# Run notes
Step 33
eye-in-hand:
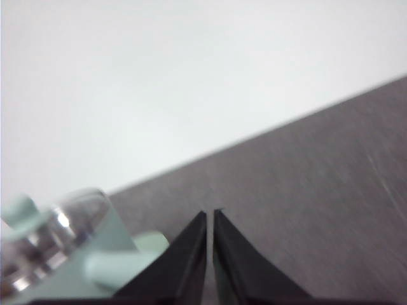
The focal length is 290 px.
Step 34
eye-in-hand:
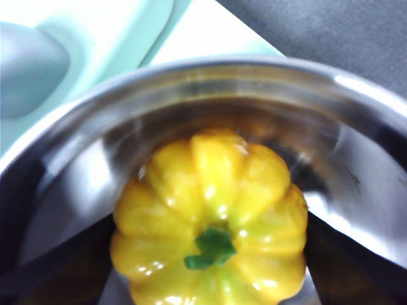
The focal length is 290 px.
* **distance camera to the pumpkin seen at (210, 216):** 95mm
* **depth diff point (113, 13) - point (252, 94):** 33mm
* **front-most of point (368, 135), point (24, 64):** Point (368, 135)
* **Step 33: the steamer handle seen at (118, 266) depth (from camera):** 241mm
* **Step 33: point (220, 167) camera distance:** 648mm
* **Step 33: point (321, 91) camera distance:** 693mm
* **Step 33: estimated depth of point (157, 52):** 690mm
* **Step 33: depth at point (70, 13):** 673mm
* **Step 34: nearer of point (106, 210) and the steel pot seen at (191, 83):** The steel pot seen at (191, 83)
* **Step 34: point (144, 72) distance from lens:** 101mm
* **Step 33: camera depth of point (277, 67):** 680mm
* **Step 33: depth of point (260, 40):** 662mm
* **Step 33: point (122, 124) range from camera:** 765mm
